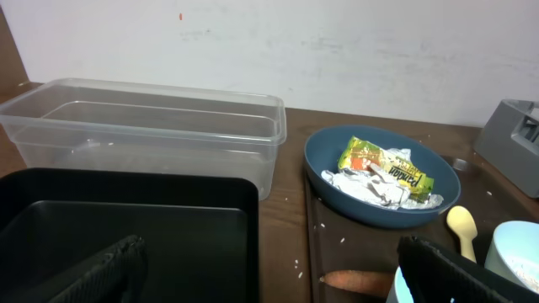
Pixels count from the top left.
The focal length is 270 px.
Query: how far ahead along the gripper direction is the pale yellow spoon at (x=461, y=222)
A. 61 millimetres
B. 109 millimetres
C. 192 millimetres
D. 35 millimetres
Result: C
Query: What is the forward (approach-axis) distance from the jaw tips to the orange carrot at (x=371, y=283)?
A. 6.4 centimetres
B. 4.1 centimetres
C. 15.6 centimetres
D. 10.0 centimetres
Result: D
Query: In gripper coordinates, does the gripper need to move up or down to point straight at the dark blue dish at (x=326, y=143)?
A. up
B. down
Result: B
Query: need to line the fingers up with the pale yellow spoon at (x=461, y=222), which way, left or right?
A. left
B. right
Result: B
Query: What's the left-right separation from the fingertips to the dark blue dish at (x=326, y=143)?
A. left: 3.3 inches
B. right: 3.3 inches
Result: B
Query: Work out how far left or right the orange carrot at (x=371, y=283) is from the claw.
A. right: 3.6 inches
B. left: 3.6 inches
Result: A
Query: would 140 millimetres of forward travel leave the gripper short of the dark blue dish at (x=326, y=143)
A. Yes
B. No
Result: A
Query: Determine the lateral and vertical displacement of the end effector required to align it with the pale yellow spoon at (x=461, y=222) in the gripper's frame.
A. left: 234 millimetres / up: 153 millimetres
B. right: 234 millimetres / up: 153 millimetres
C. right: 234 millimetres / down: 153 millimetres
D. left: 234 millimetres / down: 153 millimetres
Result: C
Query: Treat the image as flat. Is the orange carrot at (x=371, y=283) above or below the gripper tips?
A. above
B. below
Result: B
